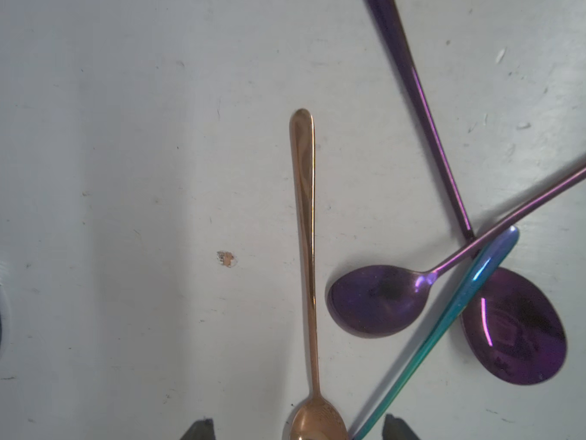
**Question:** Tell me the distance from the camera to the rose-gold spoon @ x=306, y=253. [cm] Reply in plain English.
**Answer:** 16.1 cm, roughly.

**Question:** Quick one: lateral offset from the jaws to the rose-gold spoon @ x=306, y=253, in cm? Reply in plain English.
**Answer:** About 1.3 cm right.

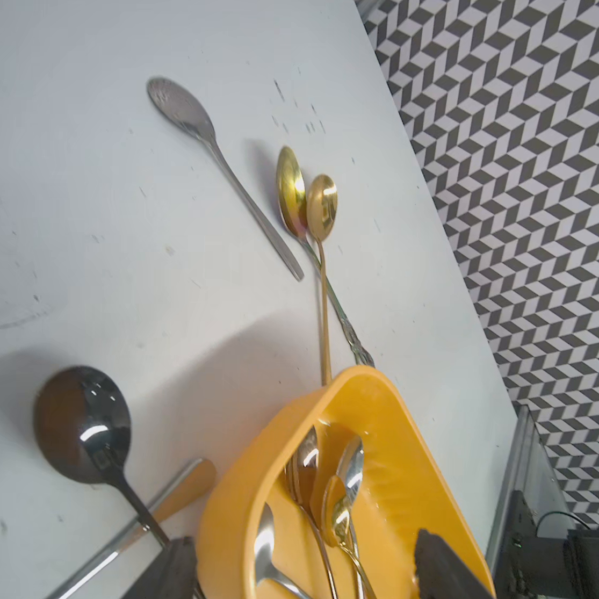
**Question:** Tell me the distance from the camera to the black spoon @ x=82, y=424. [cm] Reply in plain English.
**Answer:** 15.7 cm, roughly.

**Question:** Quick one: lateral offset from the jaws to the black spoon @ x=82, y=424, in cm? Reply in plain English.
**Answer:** About 9.0 cm left.

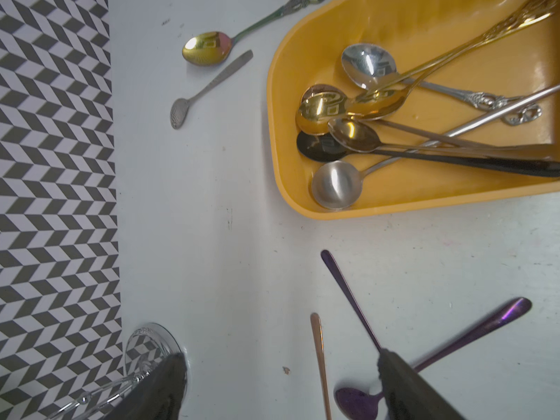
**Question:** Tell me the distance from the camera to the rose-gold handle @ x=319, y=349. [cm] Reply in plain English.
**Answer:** 28.7 cm, roughly.

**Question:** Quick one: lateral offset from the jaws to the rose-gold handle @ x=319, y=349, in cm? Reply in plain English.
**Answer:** About 5.9 cm right.

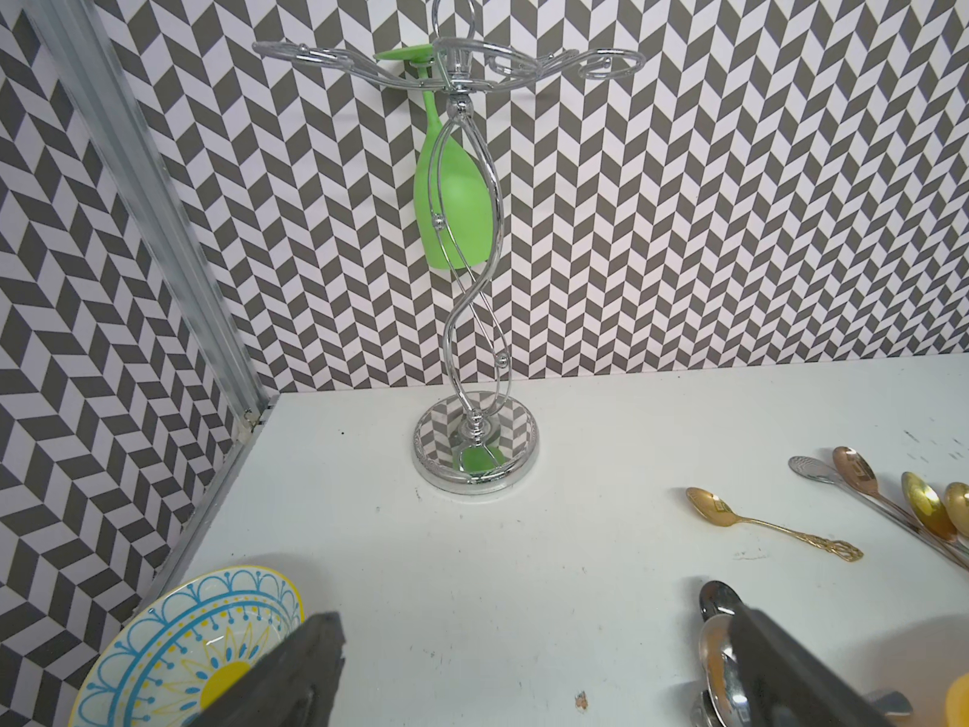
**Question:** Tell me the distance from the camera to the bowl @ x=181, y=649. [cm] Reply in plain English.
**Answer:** 28.6 cm, roughly.

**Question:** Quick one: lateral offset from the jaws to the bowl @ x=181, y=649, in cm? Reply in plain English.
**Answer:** About 23.6 cm left.

